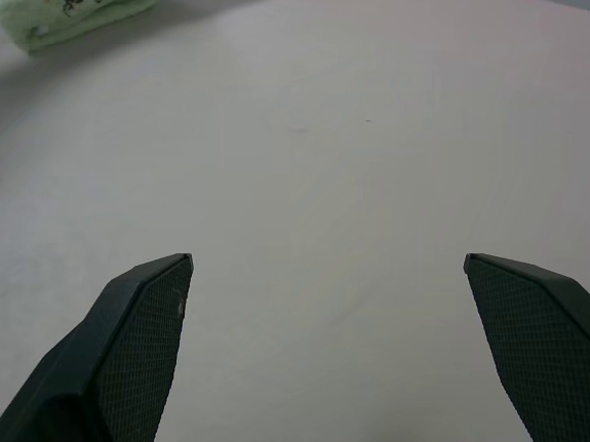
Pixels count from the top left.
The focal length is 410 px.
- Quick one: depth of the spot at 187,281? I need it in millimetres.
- 99 mm
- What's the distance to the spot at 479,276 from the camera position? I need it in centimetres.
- 10 cm
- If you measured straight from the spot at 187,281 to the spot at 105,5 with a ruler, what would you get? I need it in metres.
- 0.43 m
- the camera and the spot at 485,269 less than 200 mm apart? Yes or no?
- Yes
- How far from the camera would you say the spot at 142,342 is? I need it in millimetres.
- 69 mm
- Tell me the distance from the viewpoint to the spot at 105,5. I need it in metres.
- 0.41 m
